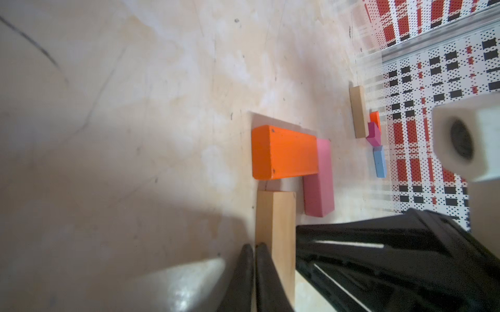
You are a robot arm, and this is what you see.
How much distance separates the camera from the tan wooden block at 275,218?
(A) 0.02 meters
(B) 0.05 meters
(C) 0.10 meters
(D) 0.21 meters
C
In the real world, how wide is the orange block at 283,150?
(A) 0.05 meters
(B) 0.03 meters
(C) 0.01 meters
B
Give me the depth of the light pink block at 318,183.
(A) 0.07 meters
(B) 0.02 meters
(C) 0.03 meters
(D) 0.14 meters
D
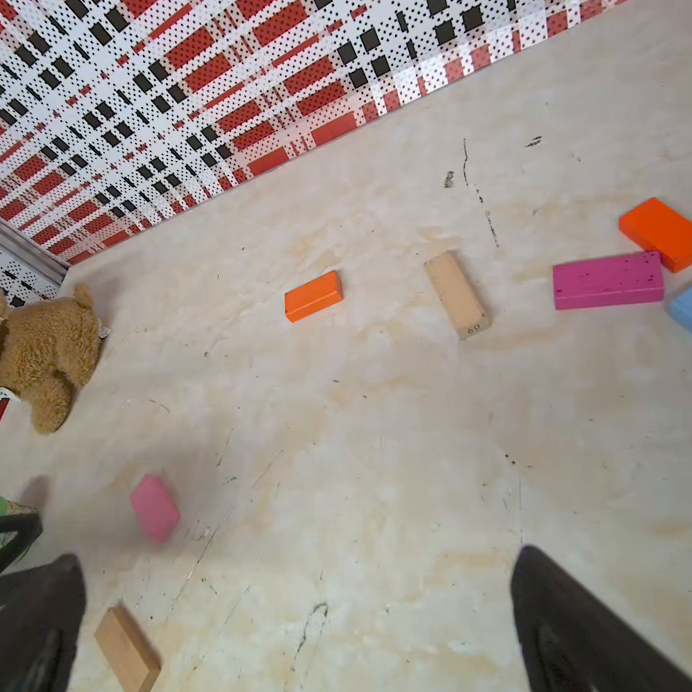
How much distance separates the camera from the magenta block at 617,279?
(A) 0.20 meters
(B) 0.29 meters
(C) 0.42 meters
B
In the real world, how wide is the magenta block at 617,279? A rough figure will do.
0.03 meters
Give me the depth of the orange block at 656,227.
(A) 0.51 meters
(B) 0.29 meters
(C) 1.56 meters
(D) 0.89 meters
B
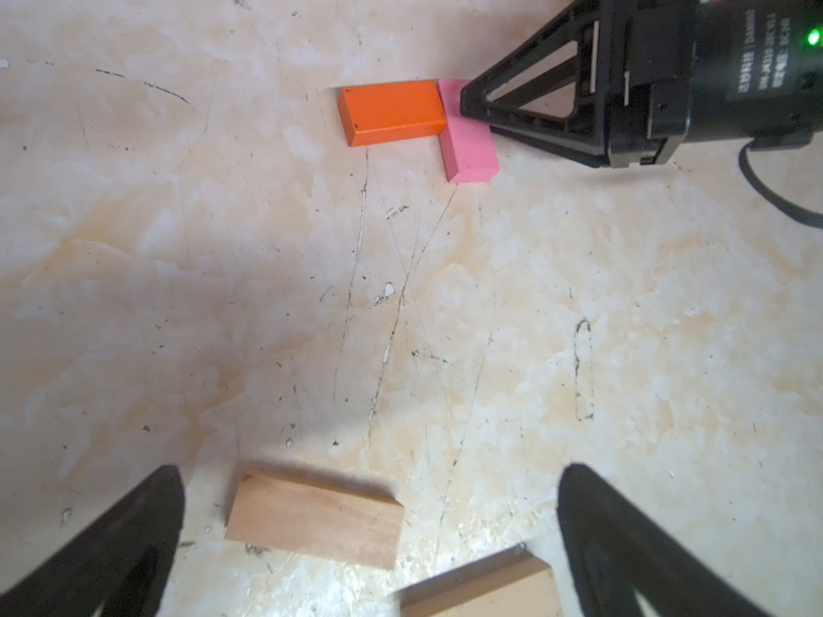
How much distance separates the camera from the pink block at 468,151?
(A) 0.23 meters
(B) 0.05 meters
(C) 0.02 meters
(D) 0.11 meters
A
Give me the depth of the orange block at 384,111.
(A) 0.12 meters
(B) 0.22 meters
B
